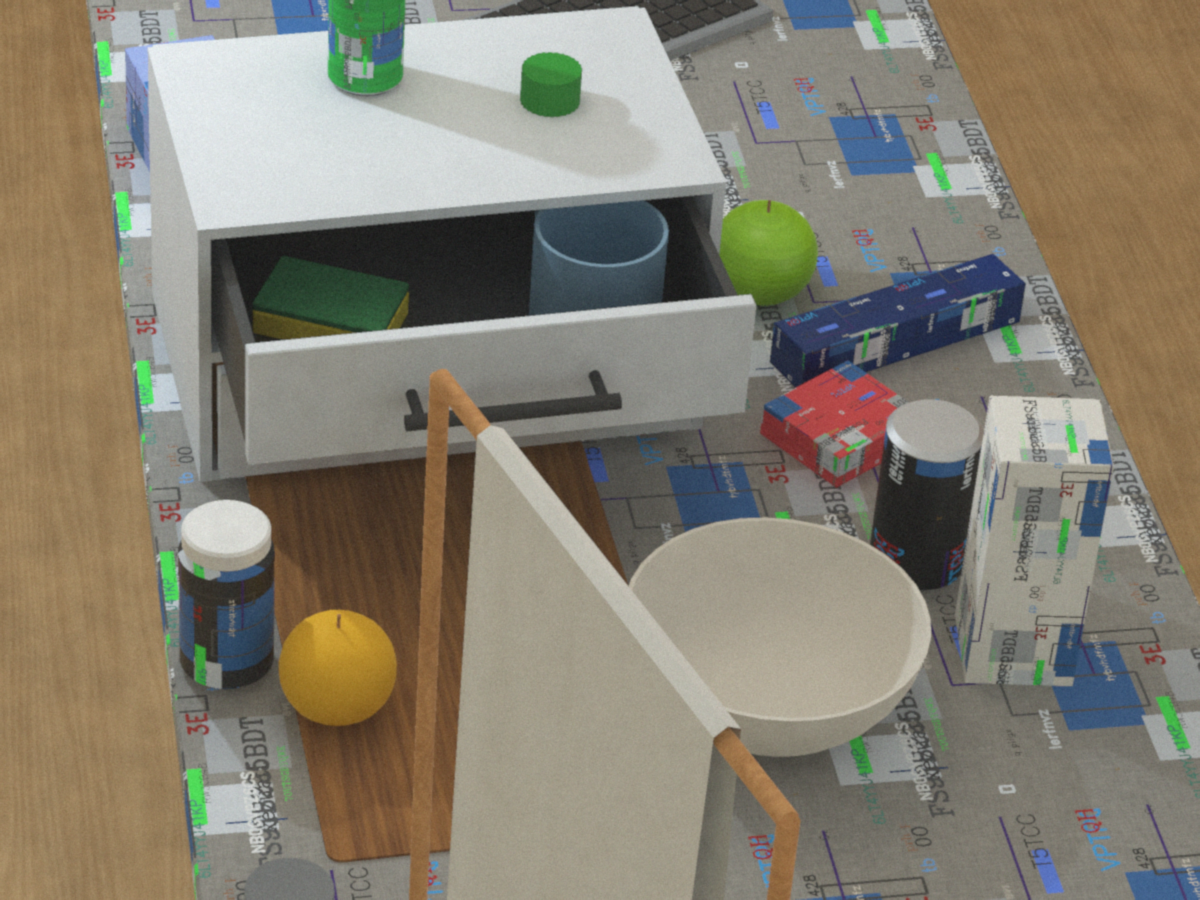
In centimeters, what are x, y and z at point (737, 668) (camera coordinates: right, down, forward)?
(9.1, 14.5, 245.0)

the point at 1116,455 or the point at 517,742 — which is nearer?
the point at 517,742

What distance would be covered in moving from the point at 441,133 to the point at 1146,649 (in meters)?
0.596

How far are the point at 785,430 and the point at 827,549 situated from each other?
190 mm

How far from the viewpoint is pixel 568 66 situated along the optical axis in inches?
101.43

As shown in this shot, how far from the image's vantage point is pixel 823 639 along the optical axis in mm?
2462

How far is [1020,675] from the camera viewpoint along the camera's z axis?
8.062ft

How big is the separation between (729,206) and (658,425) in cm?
30.7

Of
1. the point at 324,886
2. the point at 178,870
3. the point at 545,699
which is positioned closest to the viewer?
the point at 545,699

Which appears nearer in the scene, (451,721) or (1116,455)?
(451,721)

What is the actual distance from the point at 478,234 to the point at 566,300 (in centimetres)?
15.6

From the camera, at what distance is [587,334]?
2416 millimetres

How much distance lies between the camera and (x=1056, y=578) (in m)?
2.405

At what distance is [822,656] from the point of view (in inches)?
96.77

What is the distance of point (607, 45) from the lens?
2651mm

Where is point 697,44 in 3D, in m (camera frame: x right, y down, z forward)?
(0.080, -0.334, 3.045)

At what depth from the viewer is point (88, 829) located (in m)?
3.522
